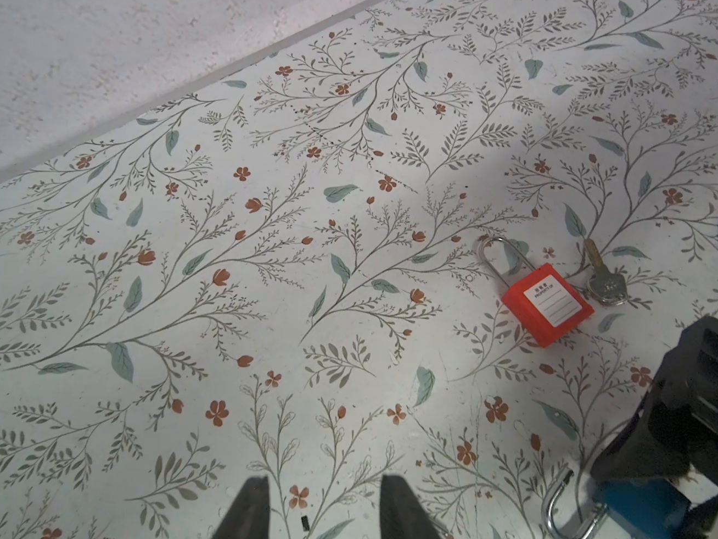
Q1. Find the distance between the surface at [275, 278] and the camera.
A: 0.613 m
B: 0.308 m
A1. B

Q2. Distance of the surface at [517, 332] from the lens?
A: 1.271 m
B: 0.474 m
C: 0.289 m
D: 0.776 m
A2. C

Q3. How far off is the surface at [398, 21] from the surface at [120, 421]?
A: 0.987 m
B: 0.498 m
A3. B

